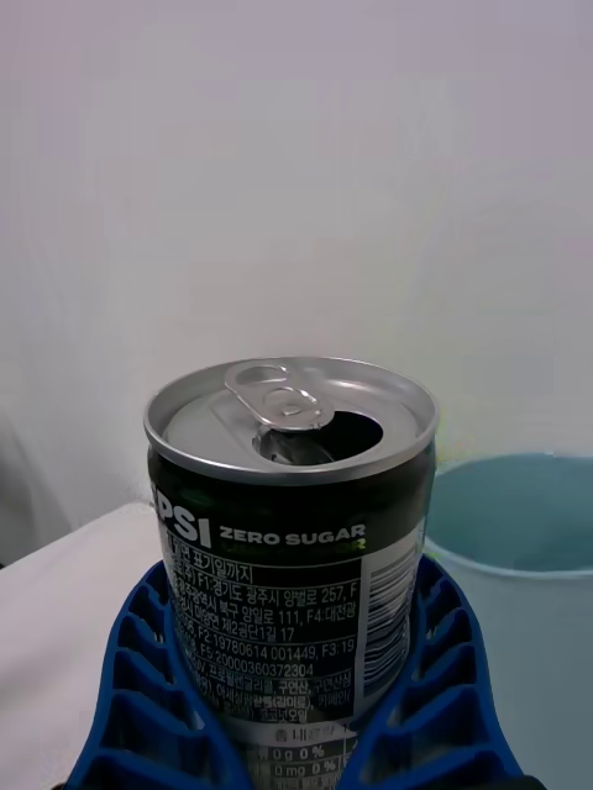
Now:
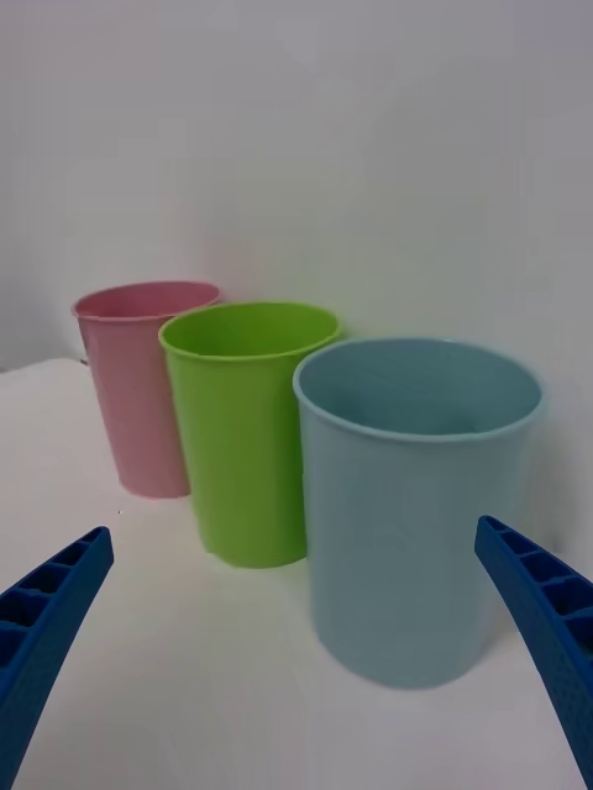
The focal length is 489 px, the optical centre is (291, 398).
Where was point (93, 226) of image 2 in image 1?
[155, 382]
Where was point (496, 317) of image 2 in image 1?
[577, 427]
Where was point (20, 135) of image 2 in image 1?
[83, 312]
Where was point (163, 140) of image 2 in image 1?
[220, 304]
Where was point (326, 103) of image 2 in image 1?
[373, 261]
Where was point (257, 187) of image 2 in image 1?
[316, 335]
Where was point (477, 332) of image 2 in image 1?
[560, 443]
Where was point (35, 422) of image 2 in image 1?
[118, 577]
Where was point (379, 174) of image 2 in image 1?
[434, 314]
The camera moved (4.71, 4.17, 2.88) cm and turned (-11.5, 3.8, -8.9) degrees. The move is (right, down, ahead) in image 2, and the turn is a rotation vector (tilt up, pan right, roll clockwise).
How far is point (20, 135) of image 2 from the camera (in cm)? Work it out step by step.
In image 1: (83, 312)
Lens distortion: too large to triangulate
Estimated depth ≈ 81.8 cm
